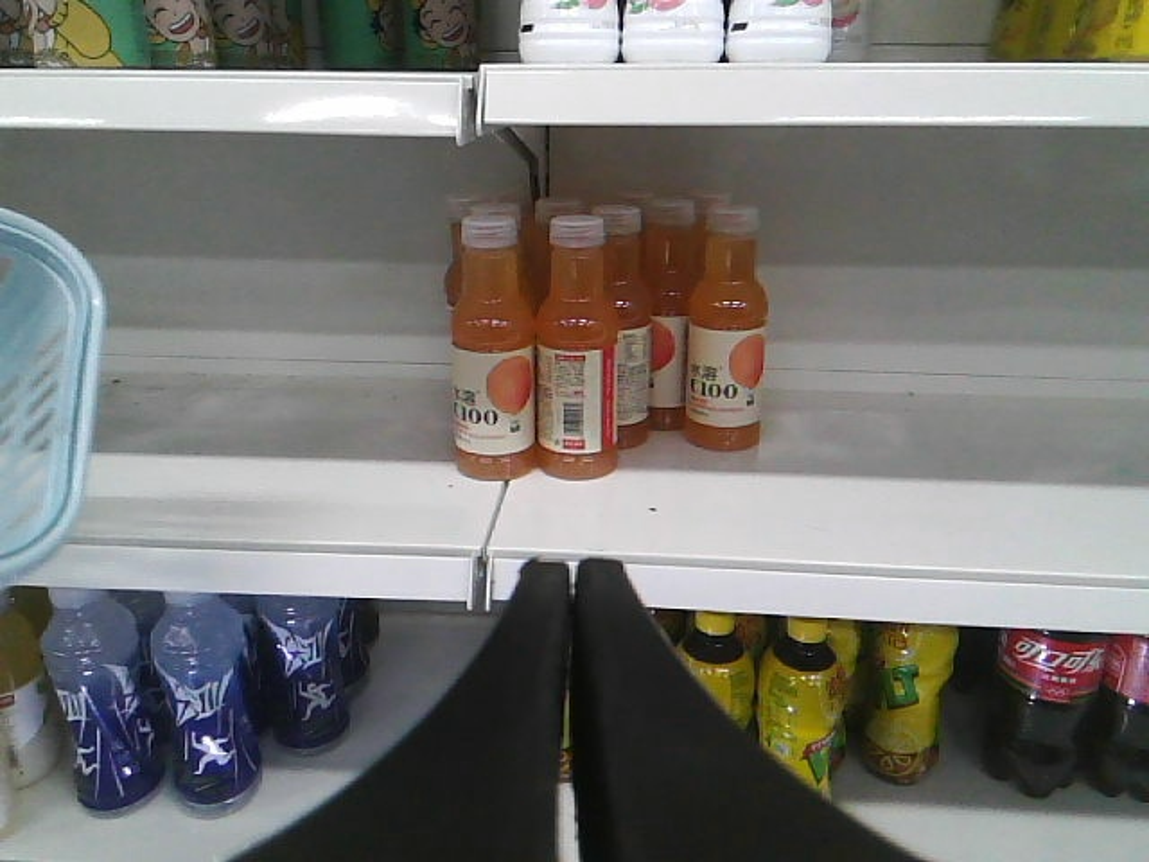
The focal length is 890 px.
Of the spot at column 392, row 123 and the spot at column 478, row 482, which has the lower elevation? The spot at column 478, row 482
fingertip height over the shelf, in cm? About 23.5 centimetres
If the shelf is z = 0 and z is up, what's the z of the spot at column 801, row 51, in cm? About 30.7 centimetres
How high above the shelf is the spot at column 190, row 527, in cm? About 0.0 centimetres
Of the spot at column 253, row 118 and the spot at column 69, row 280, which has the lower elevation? The spot at column 69, row 280
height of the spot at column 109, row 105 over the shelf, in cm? About 28.0 centimetres
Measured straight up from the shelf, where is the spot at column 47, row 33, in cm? About 31.7 centimetres
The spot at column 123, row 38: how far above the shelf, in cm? About 31.5 centimetres
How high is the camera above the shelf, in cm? About 30.8 centimetres
